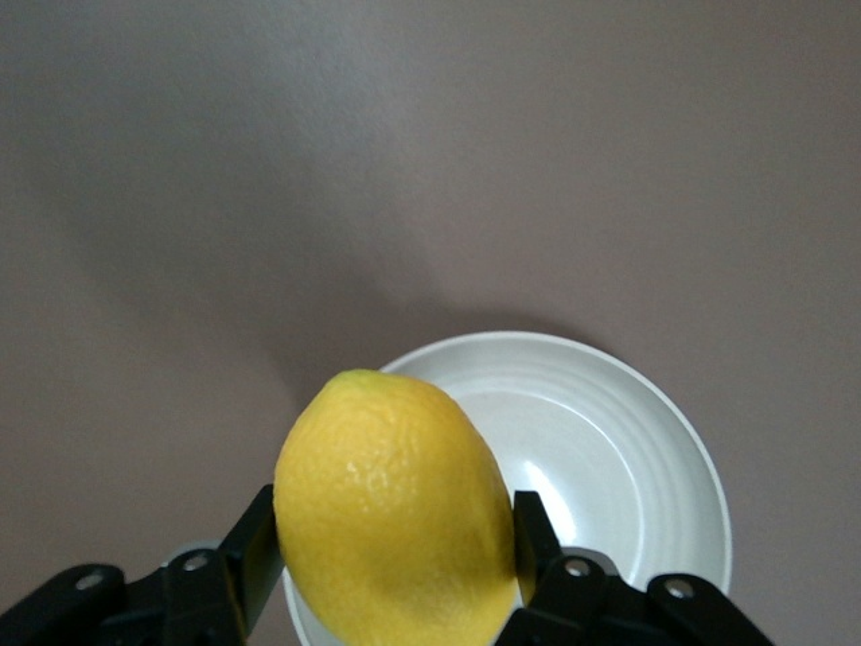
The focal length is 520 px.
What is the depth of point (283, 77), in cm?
24.6
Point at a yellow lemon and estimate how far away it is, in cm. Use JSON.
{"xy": [396, 513], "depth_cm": 12.3}
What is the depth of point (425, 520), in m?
0.124
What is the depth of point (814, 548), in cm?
25.6
